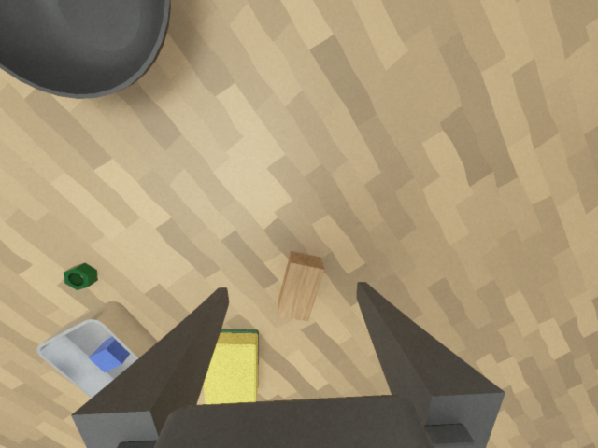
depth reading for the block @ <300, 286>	249 mm.
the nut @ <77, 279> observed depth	264 mm.
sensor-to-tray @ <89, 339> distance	295 mm.
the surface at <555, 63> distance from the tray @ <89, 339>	606 mm.
